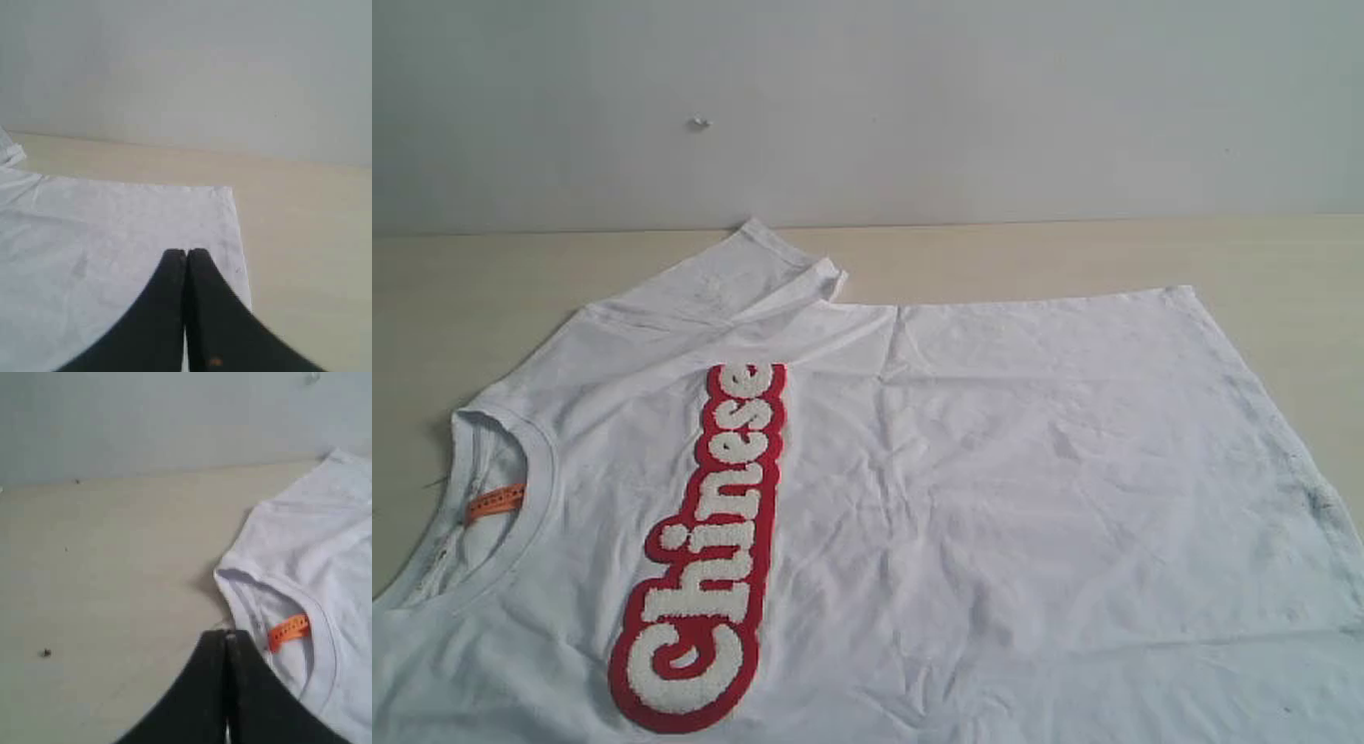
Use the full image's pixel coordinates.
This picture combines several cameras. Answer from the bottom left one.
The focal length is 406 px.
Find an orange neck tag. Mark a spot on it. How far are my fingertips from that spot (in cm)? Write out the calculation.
Where the fingertips would meet: pixel (226, 660), depth ≈ 12.0 cm
Orange neck tag: pixel (289, 630), depth ≈ 35.3 cm
Ahead = object depth - fingertip depth = 35.3 - 12.0 = 23.3 cm
Right of the fingertips ≈ 5.7 cm
Down from the fingertips ≈ 3.7 cm
Total distance = √(ahead² + right² + down²) = √(23.3² + 5.7² + 3.7²) = 24.3 cm
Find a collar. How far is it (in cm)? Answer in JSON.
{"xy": [324, 627], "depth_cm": 35.9}
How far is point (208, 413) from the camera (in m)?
0.63
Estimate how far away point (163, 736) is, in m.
0.07
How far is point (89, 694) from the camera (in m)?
0.33
